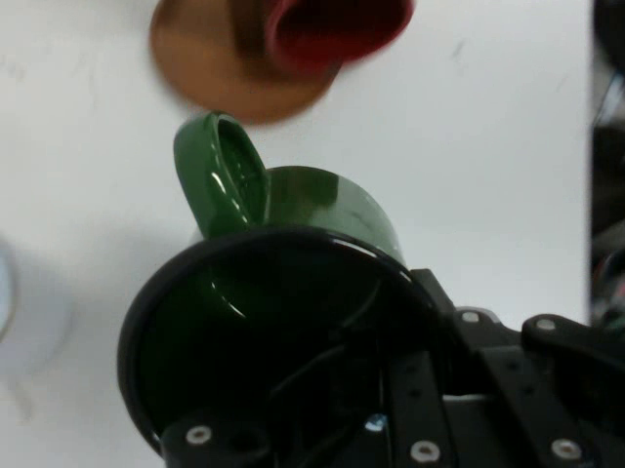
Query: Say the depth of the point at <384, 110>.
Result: approx. 46.3 centimeters
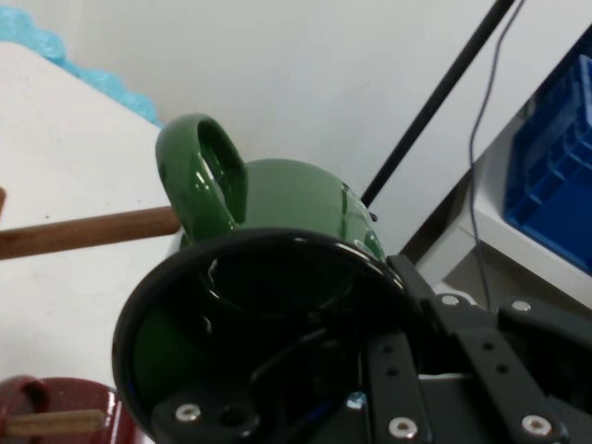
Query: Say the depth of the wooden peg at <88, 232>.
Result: approx. 16.4 centimeters
